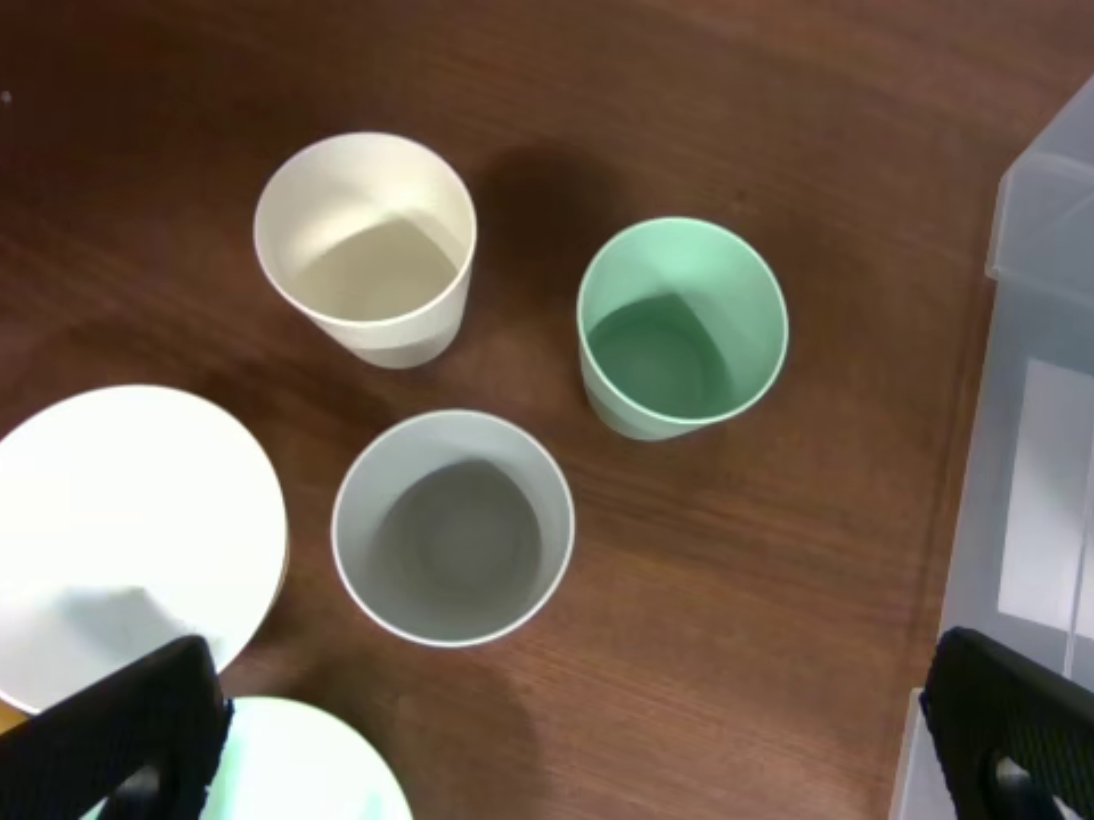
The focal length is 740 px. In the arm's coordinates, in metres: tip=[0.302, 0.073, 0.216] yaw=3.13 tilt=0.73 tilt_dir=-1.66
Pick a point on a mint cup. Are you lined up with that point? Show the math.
Mint cup: at (680, 306)
Going straight down, the gripper lands at: (541, 635)
Offset right in the image: about 0.058 m
Offset up in the image: about 0.142 m
Image right, in the arm's axes = (cos(yaw), sin(yaw)) = (cos(3.13), sin(3.13)) = (-1.000, 0.012)
Image up, in the arm's axes = (-sin(yaw), cos(yaw)) = (-0.012, -1.000)
Move = offset right * image right + offset up * image up = 0.058 * (-1.000, 0.012) + 0.142 * (-0.012, -1.000) = (-0.060, -0.141) m
New position = tip + move = (0.302, 0.073) + (-0.060, -0.141) = (0.242, -0.068) m
Length of the move = sqrt((-0.060)^2 + (-0.141)^2) = 0.153 m
Lined up (within 0.02 m)? 0.153 >= 0.02, so no
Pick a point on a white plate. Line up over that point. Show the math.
White plate: at (112, 554)
Going straight down, the gripper lands at: (541, 635)
Offset right in the image: about -0.180 m
Offset up in the image: about 0.031 m
Image right, in the arm's axes = (cos(yaw), sin(yaw)) = (cos(3.13), sin(3.13)) = (-1.000, 0.012)
Image up, in the arm's axes = (-sin(yaw), cos(yaw)) = (-0.012, -1.000)
Move = offset right * image right + offset up * image up = -0.180 * (-1.000, 0.012) + 0.031 * (-0.012, -1.000) = (0.180, -0.033) m
New position = tip + move = (0.302, 0.073) + (0.180, -0.033) = (0.482, 0.040) m
Length of the move = sqrt(0.180^2 + (-0.033)^2) = 0.183 m
Already lined up (within 0.02 m)? 0.183 >= 0.02, so no
